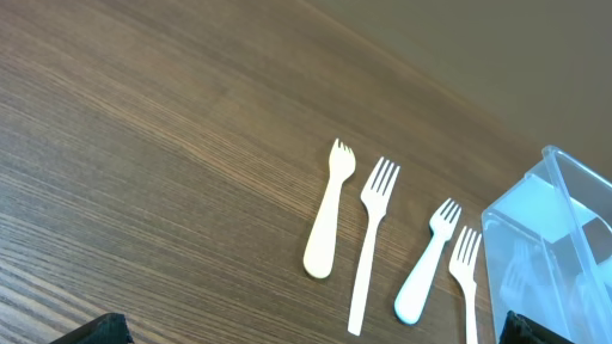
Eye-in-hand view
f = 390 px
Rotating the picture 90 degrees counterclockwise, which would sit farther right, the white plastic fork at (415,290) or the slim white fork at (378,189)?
The white plastic fork
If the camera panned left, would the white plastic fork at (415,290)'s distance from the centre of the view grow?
Yes
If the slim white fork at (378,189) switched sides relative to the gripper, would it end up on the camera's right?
No
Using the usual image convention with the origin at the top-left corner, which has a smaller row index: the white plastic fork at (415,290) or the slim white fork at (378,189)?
The slim white fork
